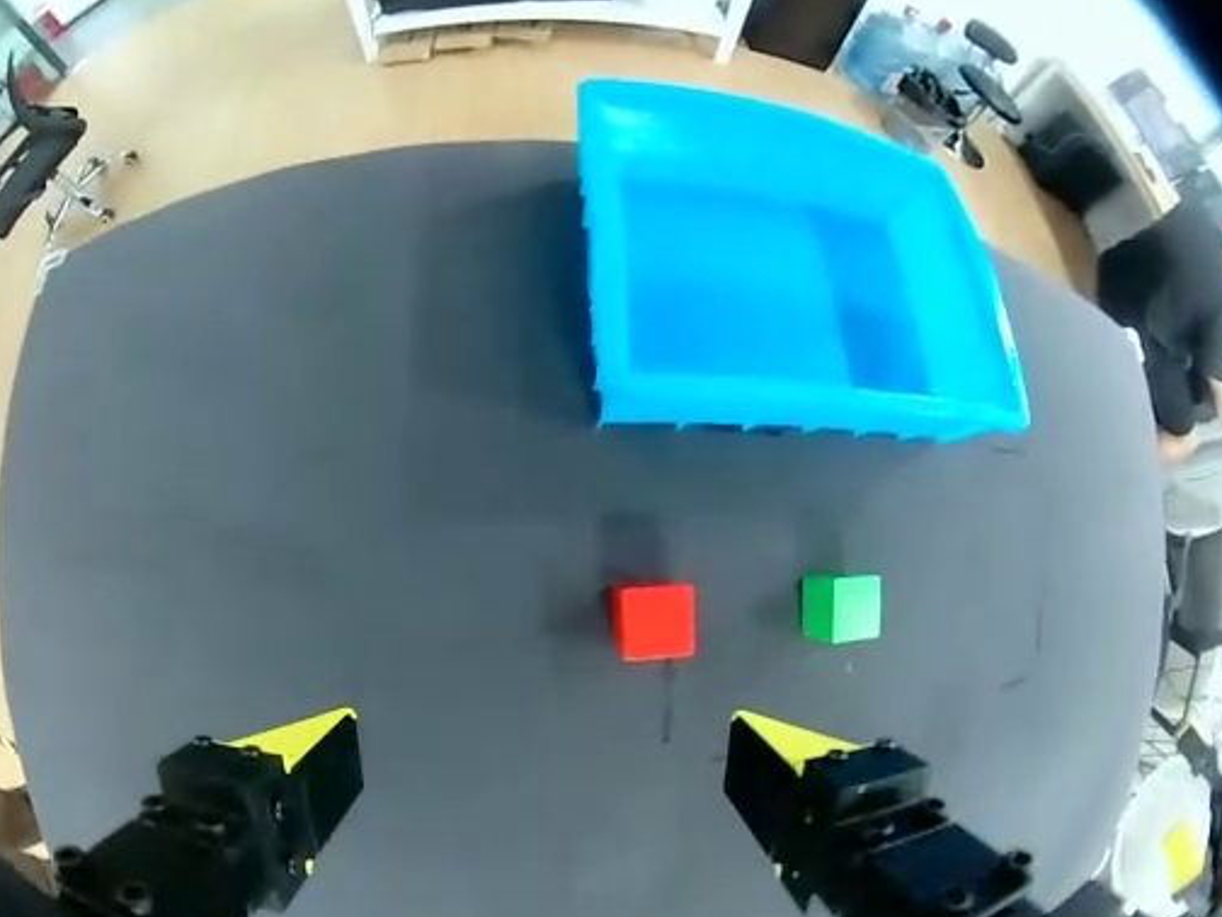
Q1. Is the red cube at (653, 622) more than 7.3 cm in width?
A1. No

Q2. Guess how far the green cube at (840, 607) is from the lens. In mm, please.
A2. Around 199 mm.

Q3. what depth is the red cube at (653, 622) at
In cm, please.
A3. The camera is 19.8 cm from the red cube at (653, 622).

